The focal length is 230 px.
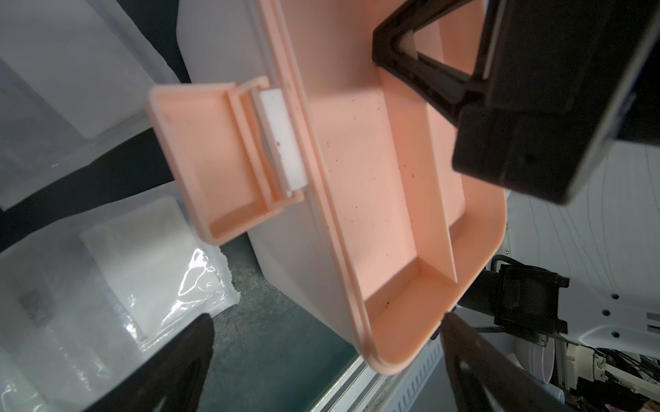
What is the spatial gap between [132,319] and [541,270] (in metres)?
0.428

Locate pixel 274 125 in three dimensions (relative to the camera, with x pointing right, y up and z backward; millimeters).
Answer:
(-16, 22, -71)

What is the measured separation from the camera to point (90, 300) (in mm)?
135

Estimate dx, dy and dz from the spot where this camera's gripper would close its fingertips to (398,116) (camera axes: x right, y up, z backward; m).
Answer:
(0.040, 0.094, -0.034)

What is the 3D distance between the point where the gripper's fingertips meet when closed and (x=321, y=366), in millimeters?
178

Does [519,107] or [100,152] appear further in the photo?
[100,152]

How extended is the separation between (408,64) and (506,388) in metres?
0.116

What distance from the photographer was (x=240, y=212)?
7.6 cm

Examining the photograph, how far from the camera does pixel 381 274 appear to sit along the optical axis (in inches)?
5.31

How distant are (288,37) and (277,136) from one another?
27 millimetres

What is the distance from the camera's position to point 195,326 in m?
0.085

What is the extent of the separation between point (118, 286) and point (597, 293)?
44.7cm

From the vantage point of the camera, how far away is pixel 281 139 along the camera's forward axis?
0.072 metres

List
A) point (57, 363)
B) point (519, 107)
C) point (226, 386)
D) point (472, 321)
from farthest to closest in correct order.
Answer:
point (472, 321) > point (226, 386) > point (57, 363) > point (519, 107)

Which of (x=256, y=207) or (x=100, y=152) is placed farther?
(x=100, y=152)

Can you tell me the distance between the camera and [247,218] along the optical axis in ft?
0.251

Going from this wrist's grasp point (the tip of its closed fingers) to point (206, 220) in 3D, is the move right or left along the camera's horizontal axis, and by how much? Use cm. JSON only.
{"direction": "left", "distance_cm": 3.7}

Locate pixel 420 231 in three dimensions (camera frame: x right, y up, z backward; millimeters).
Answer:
(59, -18, -143)

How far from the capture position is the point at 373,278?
0.431ft

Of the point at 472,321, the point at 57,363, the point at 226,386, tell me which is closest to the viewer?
the point at 57,363

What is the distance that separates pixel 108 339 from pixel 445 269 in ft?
0.681

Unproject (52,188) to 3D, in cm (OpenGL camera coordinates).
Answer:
(-15.0, 0.6, -12.6)

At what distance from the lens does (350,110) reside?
4.81 inches

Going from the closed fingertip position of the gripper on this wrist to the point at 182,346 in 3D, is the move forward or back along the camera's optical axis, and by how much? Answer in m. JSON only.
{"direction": "back", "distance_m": 0.019}

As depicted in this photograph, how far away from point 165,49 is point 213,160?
5.66 inches

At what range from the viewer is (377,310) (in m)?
0.133

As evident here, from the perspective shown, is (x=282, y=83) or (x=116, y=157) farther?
(x=116, y=157)
